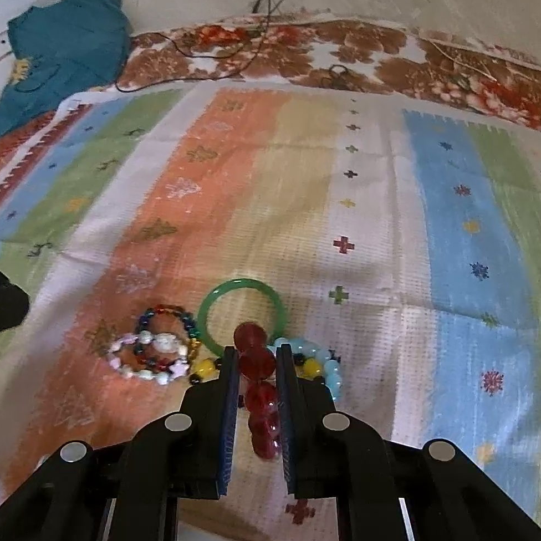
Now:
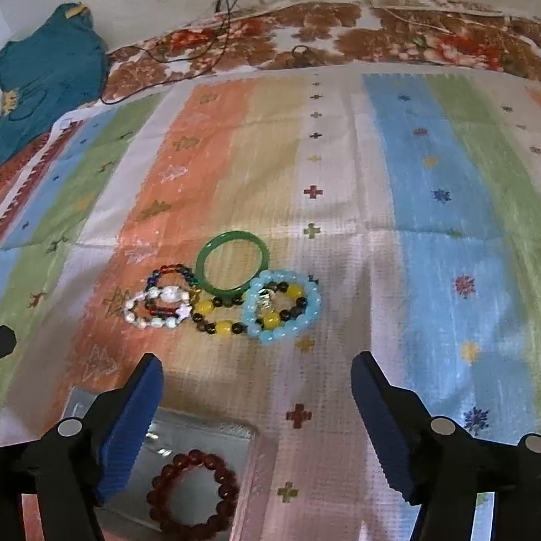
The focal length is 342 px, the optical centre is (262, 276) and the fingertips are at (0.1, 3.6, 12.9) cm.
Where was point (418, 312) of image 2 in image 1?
[442, 409]
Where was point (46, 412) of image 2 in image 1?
[11, 452]
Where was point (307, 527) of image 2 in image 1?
out of view
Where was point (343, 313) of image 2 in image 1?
[363, 401]
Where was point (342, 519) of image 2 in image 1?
out of view
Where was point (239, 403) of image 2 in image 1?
[233, 490]
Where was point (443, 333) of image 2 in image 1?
[463, 434]
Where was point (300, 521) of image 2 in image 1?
out of view
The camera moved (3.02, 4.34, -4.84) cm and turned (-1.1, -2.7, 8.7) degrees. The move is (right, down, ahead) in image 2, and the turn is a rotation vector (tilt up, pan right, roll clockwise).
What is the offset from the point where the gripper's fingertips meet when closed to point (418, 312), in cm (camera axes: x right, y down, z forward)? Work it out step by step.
Match in image 1: (442, 409)
Lens distortion: too large to triangulate
Depth by eye: about 25.9 cm
Right of the camera: about 12.8 cm
Down from the camera: about 3.0 cm
Offset = (right, down, depth) - fingertips = (12.8, 3.0, 25.9) - (0.1, 3.6, 12.9) = (12.7, -0.6, 13.0) cm
Would the fingertips close on that exact spot? no
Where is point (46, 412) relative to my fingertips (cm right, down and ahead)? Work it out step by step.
Match in image 1: (11, 452)
Lens distortion: too large to triangulate
Depth by eye: about 26.4 cm
Right of the camera: about -21.0 cm
Down from the camera: about 13.2 cm
Offset = (right, down, depth) - fingertips = (-21.0, 13.2, 26.4) - (0.1, 3.6, 12.9) = (-21.1, 9.6, 13.5) cm
Would the fingertips close on that exact spot? no
